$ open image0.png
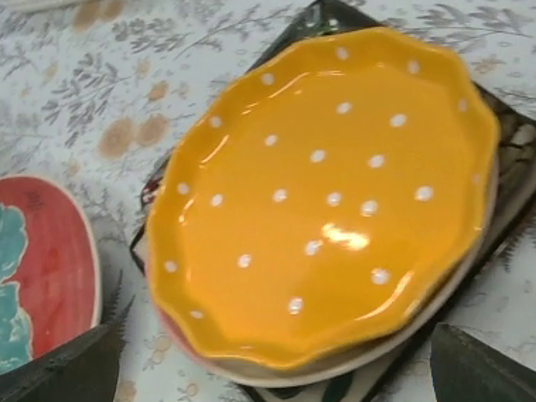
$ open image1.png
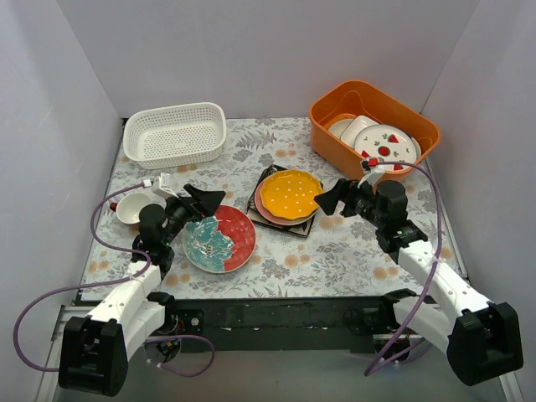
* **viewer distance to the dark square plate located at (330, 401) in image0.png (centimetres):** 29
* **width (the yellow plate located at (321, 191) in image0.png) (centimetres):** 19
